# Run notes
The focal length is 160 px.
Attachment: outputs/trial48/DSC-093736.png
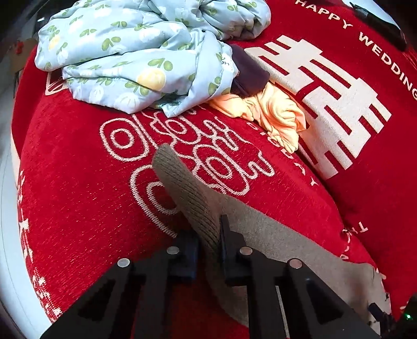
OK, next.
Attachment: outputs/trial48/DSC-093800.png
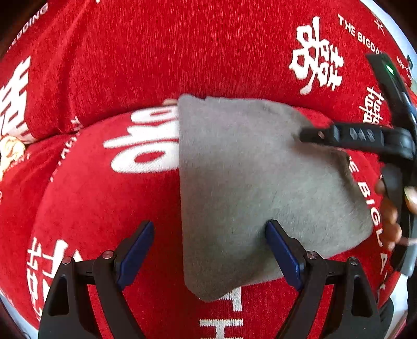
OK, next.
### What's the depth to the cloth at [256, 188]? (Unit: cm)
13.6

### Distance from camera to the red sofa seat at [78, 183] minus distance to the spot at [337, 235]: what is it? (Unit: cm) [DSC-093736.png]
-10.9

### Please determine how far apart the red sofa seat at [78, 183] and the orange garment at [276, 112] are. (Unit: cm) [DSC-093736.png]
33.9

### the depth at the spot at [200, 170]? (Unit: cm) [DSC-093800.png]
15.3

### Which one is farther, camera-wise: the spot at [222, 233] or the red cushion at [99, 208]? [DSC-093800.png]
red cushion at [99, 208]

